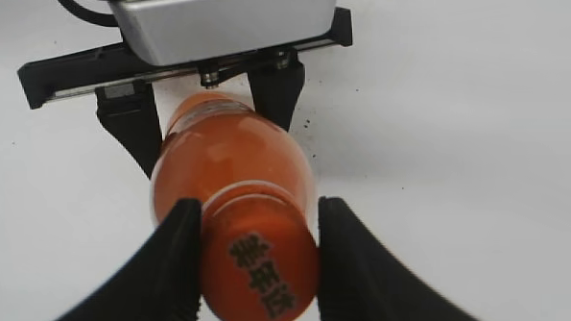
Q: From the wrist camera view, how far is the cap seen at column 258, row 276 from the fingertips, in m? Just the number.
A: 0.013
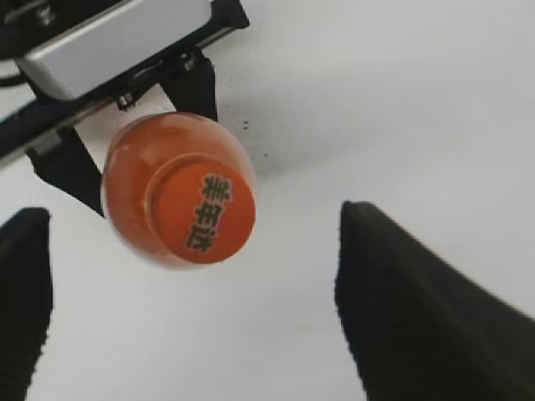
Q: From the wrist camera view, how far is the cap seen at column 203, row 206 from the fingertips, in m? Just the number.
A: 0.041
